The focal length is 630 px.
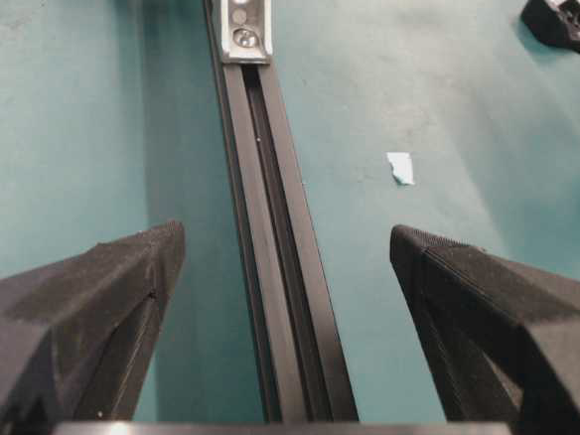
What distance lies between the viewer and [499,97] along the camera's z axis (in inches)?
12.26

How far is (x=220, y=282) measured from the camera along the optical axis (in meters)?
0.213

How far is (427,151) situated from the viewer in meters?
0.276

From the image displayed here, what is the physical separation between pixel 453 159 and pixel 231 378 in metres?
0.143

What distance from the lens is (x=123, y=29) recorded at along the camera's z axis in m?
0.285

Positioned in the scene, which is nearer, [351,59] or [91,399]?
[91,399]

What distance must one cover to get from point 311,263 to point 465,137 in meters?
0.139

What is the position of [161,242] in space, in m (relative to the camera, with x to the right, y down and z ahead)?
(-0.030, 0.006, 0.147)

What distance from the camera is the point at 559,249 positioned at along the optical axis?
25.6 cm

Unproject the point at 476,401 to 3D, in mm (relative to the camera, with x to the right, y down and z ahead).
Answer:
(36, 36, 124)

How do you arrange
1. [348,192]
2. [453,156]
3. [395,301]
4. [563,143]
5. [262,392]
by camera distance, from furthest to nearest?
[563,143] > [453,156] > [348,192] > [395,301] > [262,392]

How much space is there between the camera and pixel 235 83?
223 millimetres

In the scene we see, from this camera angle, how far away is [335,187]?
252 millimetres

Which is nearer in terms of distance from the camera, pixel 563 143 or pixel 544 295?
pixel 544 295

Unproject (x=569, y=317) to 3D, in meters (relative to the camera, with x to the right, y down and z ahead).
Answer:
(0.042, 0.015, 0.095)

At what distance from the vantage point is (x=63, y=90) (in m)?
0.254

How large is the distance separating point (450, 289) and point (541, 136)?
0.204m

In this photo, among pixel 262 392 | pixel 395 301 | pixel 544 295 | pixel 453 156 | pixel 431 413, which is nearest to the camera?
pixel 544 295

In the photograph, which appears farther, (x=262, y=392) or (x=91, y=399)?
(x=262, y=392)

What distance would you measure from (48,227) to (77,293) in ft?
0.372

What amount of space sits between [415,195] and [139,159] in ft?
0.364

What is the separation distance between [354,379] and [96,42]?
7.20 inches

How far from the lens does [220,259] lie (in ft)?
0.718
